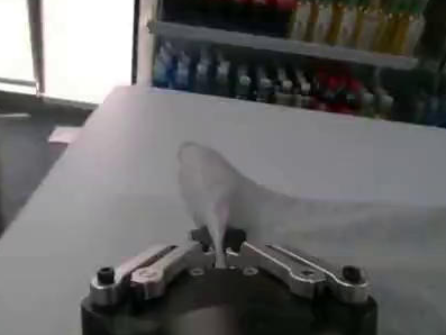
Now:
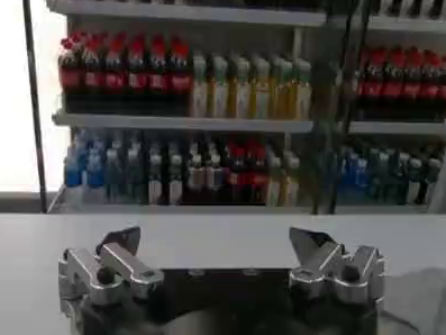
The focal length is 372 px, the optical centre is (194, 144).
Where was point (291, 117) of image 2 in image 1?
[395, 52]
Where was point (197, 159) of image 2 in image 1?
[286, 84]
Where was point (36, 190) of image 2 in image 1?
hidden
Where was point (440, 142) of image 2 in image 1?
out of view
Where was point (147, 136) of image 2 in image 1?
[235, 59]
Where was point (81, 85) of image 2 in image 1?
out of view
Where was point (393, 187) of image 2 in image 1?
out of view
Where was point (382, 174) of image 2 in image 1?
out of view
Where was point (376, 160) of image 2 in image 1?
out of view
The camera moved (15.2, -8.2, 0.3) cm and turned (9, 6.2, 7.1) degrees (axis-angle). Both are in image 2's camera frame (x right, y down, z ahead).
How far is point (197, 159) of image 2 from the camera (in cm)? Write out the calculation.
Same point in image 1: (286, 84)
Lens distortion: small
Corrected for the turn = (286, 84) rotated by (-9, -6.2, -7.1) degrees = (239, 135)
Disparity in x = 239 - 197 = 42 px
Pixels from centre = 239 - 194 = 45 px
Depth = (focal length * move right - pixels from centre * move ahead) / disparity = (372 * 15.2 - 45 * 0.3) / 42 = (5654.4 - 13.5) / 42 = 5640.9 / 42 = 134.3 cm
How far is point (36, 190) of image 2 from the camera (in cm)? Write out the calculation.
Same point in image 1: hidden, so can't triangulate
Depth by eye: about 203.6 cm
